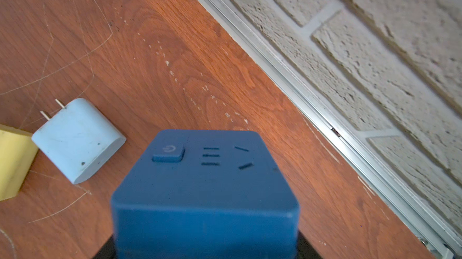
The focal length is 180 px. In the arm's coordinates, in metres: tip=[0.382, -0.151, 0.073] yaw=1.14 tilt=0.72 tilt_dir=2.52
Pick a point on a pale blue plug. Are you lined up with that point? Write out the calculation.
Pale blue plug: at (78, 140)
Where the gripper would land, going straight down: (196, 189)
Error right in the picture: about -0.090 m
Error up in the picture: about 0.037 m
Picture right, in the arm's axes = (cos(yaw), sin(yaw)) = (cos(1.14), sin(1.14)) = (0.418, 0.909)
Picture up, in the arm's axes = (-sin(yaw), cos(yaw)) = (-0.909, 0.418)
Move = error right * picture right + error up * picture up = -0.090 * (0.418, 0.909) + 0.037 * (-0.909, 0.418) = (-0.071, -0.066) m
Goal = tip + move = (0.382, -0.151) + (-0.071, -0.066) = (0.311, -0.217) m
Length of the move = sqrt((-0.071)^2 + (-0.066)^2) = 0.097 m
Lined up (within 0.02 m)? 0.097 >= 0.02, so no
